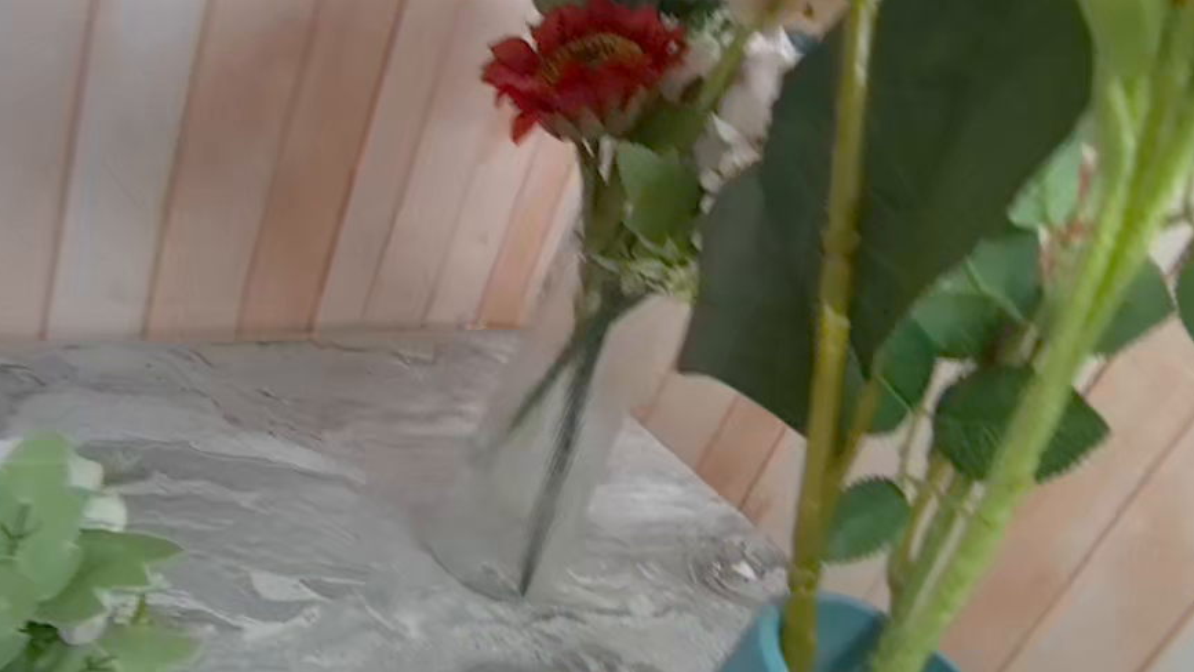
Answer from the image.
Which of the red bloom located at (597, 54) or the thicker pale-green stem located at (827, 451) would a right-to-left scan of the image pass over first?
the thicker pale-green stem
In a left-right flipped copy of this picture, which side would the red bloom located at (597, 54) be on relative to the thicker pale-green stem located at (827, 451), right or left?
right
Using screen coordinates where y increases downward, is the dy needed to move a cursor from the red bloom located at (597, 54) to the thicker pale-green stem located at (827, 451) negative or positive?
positive
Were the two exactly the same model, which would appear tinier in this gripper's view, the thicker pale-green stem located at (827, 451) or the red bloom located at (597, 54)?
the red bloom
